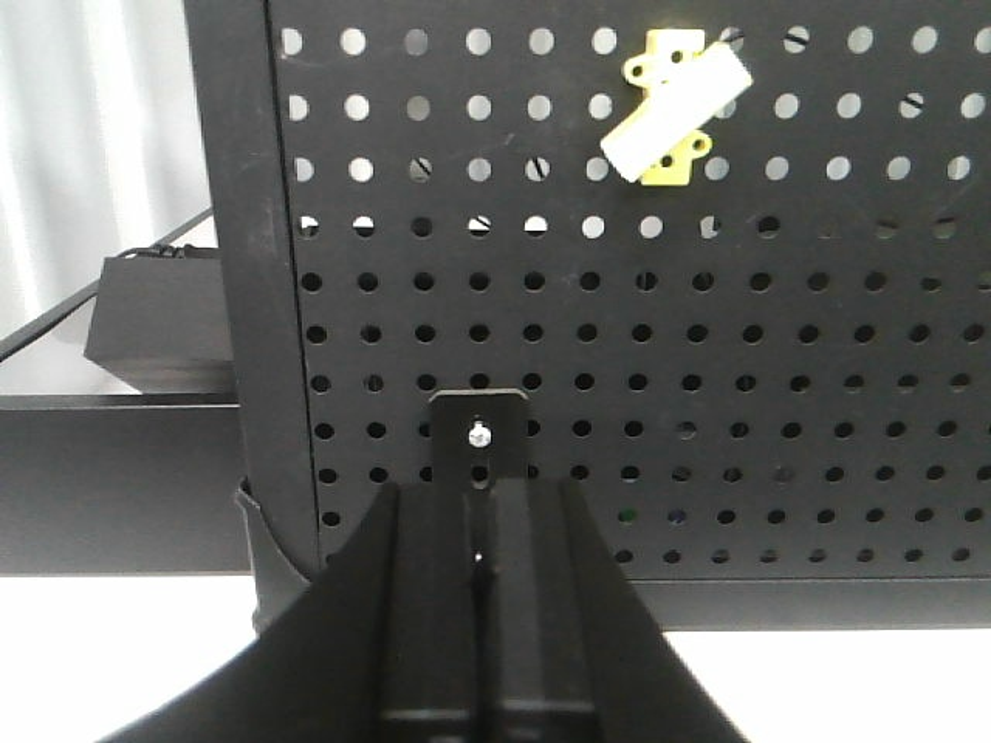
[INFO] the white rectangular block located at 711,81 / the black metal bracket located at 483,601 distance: 5.5 inches.
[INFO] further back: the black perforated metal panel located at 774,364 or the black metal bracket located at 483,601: The black perforated metal panel.
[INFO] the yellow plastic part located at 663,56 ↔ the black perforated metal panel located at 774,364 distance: 3.7 inches.
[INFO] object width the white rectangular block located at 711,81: 0.5 inches.
